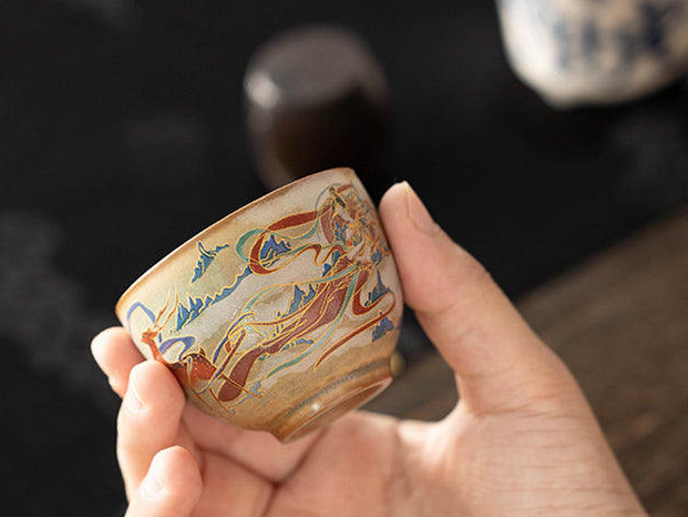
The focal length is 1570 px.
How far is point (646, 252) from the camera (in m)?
0.517
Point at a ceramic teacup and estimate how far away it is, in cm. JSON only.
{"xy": [276, 308], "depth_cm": 35.3}
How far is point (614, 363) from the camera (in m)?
0.480
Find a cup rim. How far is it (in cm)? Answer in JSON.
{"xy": [222, 222], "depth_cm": 34.3}
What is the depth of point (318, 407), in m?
0.375
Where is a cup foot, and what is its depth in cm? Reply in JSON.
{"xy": [332, 402], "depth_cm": 37.6}
